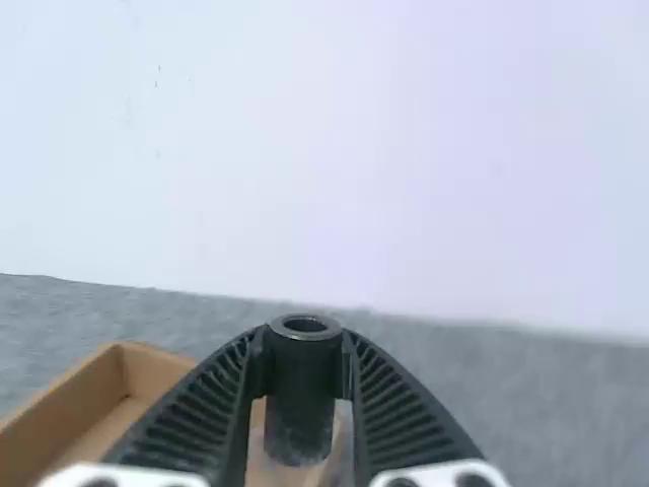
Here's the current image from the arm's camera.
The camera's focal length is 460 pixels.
The pale wall at [325, 133] lies at roughly 374 mm from the camera.
The photo places the surface at [336, 247] at a depth of 417 mm.
For the surface at [434, 379] versus the surface at [94, 181], the deeper object is the surface at [94, 181].
A string stretched from the surface at [336, 247] to the pale wall at [325, 133] would measure 103 mm.
Ranking the surface at [17, 440] and the surface at [628, 74] by depth, the farther comes out as the surface at [628, 74].
